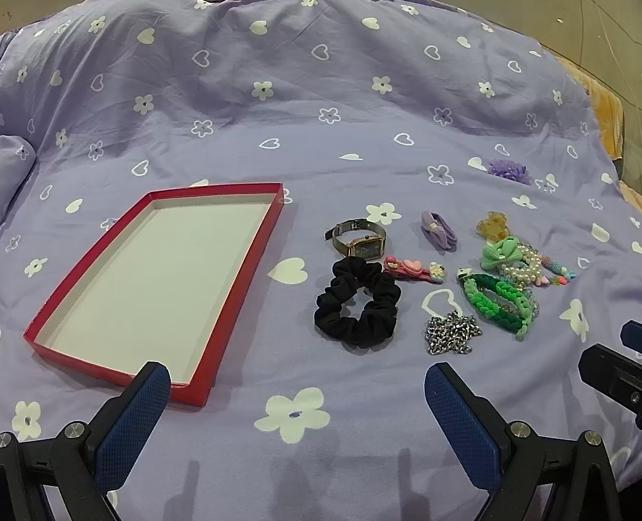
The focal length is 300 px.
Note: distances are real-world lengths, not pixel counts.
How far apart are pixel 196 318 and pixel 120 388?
0.090 m

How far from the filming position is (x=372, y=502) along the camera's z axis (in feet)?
0.370

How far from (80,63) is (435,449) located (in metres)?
0.815

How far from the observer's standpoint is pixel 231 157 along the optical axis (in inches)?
18.74

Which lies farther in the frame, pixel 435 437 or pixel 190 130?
pixel 190 130

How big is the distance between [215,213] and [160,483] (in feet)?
1.064

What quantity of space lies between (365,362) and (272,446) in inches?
3.40

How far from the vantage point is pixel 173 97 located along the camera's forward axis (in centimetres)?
48.3

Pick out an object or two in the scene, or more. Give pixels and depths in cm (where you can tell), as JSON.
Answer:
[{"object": "purple band", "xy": [438, 229]}, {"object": "purple pom scrunchie", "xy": [509, 171], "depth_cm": 42.3}, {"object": "black scrunchie", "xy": [355, 301], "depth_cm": 24.9}, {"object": "pink hair clip", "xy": [413, 268], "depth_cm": 26.7}, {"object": "silver chain", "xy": [452, 332]}, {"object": "purple floral duvet", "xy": [291, 102], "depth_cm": 54.2}]

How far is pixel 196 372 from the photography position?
0.546 feet

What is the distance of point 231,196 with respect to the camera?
0.394 m

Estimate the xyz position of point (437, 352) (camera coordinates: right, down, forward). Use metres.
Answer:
(0.085, 0.064, 0.201)

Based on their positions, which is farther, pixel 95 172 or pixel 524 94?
pixel 524 94

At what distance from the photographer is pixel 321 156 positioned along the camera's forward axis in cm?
46.7

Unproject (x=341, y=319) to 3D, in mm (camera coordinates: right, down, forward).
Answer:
(14, 41, 212)

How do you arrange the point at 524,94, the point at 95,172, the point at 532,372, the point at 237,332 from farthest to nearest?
the point at 524,94 → the point at 95,172 → the point at 237,332 → the point at 532,372

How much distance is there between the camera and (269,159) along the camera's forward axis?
1.527 ft

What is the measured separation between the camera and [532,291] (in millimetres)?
249
